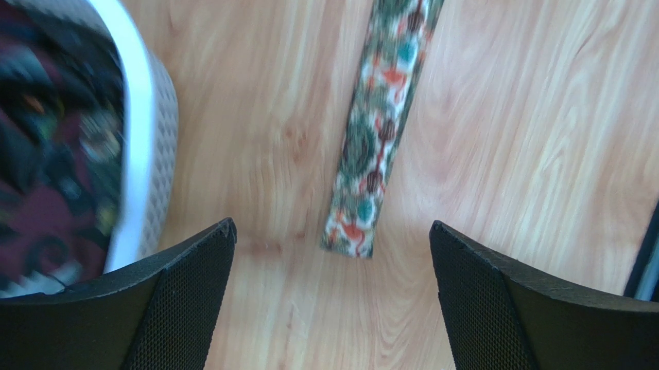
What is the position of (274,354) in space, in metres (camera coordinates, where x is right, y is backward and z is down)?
(-0.049, -0.274, 0.137)

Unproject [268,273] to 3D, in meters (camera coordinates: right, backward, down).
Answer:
(-0.052, -0.263, 0.067)

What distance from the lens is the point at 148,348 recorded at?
0.08m

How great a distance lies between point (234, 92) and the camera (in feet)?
0.80

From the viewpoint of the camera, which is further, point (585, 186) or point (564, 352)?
point (585, 186)

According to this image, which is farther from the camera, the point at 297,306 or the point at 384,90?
the point at 297,306

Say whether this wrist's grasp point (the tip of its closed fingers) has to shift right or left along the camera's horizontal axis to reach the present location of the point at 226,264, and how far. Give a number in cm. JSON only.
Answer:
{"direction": "left", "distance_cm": 4.4}

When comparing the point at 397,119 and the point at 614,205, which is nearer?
the point at 397,119

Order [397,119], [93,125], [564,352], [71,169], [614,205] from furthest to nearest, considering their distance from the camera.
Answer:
1. [614,205]
2. [397,119]
3. [71,169]
4. [93,125]
5. [564,352]

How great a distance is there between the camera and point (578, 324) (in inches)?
2.37

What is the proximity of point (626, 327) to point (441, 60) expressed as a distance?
0.22 meters

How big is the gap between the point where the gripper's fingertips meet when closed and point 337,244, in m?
0.10

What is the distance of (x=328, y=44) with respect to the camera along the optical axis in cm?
23.6

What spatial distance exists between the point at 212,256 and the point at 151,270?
33mm

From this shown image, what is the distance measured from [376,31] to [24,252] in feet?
0.80

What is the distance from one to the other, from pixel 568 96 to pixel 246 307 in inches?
11.42

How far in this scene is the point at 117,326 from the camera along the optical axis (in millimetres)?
70

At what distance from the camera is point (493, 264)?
98 mm

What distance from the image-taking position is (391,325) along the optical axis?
26.8 centimetres

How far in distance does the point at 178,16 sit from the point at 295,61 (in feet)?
0.29

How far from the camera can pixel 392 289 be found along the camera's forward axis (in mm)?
263

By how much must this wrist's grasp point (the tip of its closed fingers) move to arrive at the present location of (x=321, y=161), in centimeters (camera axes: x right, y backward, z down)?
(-0.9, -10.0, -3.9)

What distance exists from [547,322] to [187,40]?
0.859 feet

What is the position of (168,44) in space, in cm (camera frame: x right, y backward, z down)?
(-11.9, -23.8, -10.3)

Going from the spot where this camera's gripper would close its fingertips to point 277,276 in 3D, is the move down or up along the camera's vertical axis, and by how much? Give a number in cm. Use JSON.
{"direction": "down", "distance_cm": 5.0}

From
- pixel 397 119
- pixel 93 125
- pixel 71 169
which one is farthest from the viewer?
pixel 397 119

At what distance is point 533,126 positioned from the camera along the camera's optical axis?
0.794 ft
